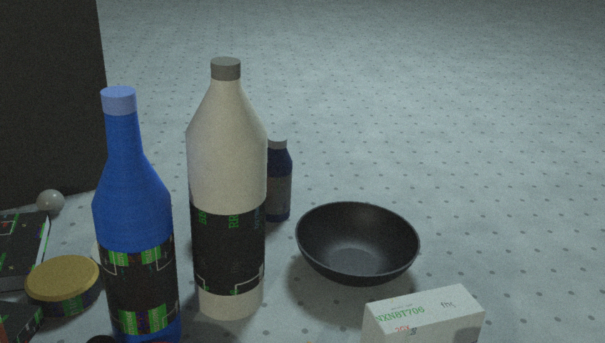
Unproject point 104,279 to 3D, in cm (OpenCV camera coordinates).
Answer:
(-20.5, 11.2, 54.1)

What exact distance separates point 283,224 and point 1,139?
1.427ft

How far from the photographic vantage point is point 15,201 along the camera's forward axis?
32.14 inches

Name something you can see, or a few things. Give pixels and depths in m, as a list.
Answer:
- can [63,285]: 0.626 m
- bottle [227,196]: 0.551 m
- bowl [357,243]: 0.779 m

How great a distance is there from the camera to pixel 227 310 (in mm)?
630

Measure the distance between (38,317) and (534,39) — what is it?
188.9 cm

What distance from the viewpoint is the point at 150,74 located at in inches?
54.52

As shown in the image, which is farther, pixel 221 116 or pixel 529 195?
pixel 529 195

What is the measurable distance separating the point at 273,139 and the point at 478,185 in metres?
0.42

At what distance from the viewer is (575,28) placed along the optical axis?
2133 mm

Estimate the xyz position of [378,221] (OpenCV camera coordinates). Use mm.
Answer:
(114, 74, 782)

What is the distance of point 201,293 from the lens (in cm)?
63.2

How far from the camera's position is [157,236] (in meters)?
0.51

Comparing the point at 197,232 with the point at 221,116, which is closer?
the point at 221,116

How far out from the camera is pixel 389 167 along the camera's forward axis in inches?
39.56

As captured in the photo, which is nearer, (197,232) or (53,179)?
(197,232)

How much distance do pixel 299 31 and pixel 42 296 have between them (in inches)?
56.30

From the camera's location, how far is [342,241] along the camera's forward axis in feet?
2.56
